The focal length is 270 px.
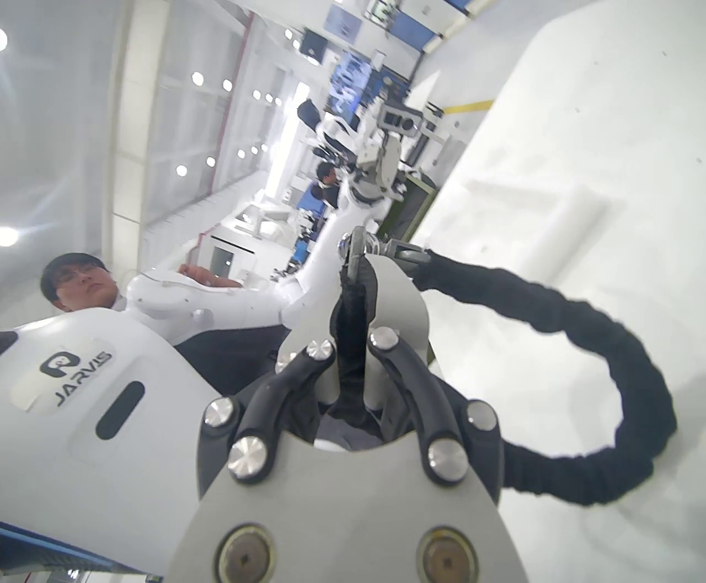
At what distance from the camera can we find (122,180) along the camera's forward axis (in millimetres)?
3847

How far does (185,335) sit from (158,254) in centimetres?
554.8

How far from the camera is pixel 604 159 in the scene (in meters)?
0.283

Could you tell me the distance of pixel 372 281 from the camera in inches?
4.43

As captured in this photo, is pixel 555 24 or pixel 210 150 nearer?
pixel 555 24

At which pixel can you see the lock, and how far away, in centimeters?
(353,247), 13.1 centimeters

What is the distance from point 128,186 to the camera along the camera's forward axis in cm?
389.3

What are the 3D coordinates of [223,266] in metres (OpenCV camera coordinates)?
(-2.915, -0.296, 5.848)

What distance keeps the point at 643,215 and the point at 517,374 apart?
7.79 inches

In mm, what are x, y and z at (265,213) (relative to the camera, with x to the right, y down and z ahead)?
(-1932, -1432, 5742)

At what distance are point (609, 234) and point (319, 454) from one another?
13.33 inches

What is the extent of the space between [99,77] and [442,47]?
525.3 centimetres

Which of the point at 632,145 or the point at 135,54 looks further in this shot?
the point at 135,54

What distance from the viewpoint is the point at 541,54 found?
45.6cm

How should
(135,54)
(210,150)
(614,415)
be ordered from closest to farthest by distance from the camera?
(614,415) → (135,54) → (210,150)

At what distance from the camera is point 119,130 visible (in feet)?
11.639

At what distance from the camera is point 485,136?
0.544 metres

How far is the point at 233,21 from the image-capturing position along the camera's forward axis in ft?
14.554
